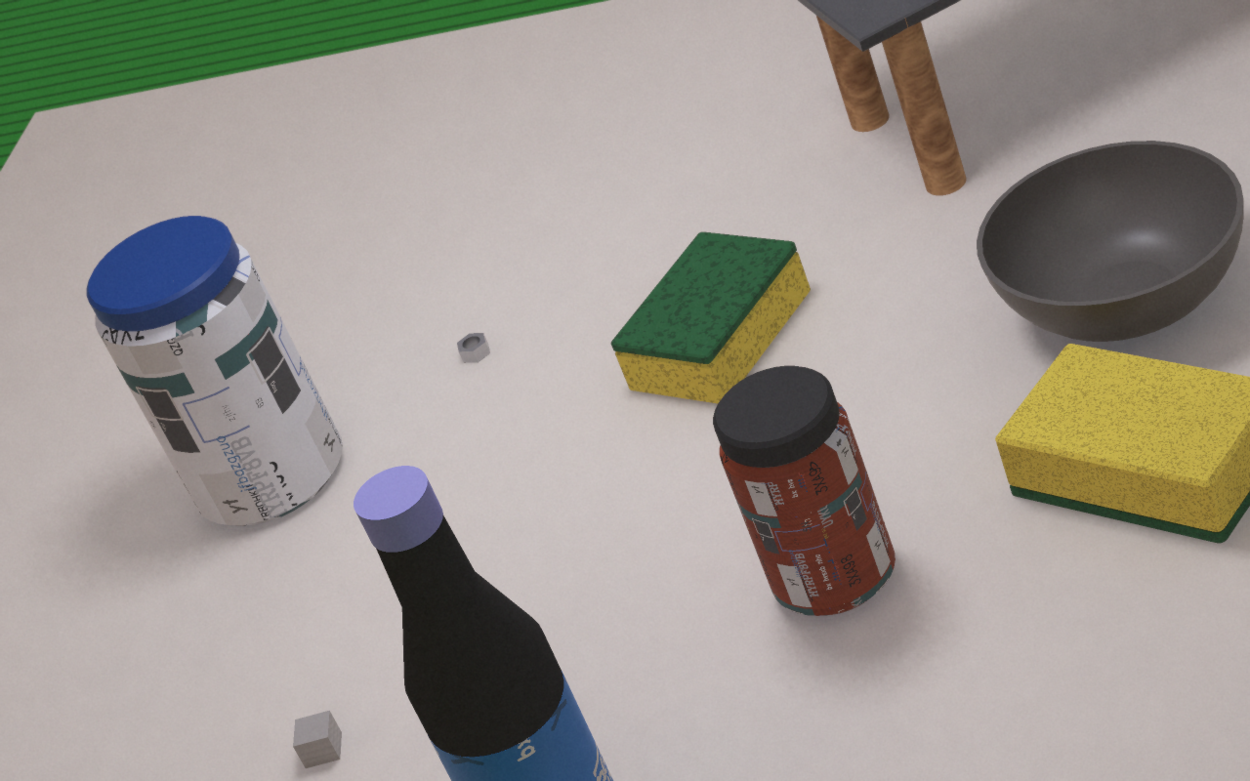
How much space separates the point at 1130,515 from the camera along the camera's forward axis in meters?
1.170

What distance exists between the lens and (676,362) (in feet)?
4.372

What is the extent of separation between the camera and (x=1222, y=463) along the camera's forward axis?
1132 mm

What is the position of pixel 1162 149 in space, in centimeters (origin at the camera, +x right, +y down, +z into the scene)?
(27.3, -12.2, 130.5)

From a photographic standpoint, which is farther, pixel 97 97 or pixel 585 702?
pixel 97 97

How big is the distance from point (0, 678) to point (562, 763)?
438mm

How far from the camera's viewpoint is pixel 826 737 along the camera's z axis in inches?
44.53

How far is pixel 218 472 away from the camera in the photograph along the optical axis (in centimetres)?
135.6

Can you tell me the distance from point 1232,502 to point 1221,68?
0.371 m

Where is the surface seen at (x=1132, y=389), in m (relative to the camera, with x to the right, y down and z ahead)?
(0.234, -0.001, 1.188)

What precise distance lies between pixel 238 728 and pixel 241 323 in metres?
0.208

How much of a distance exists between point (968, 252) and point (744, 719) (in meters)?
0.336

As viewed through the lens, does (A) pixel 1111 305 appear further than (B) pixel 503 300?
No

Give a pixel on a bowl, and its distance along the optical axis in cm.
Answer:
[1113,238], 132.6 cm

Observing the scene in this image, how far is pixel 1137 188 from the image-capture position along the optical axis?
1322 millimetres

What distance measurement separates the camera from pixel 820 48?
1581 mm

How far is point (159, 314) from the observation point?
129.7 centimetres

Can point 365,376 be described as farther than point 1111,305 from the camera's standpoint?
Yes

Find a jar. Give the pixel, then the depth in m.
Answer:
(214,370), 1.319 m
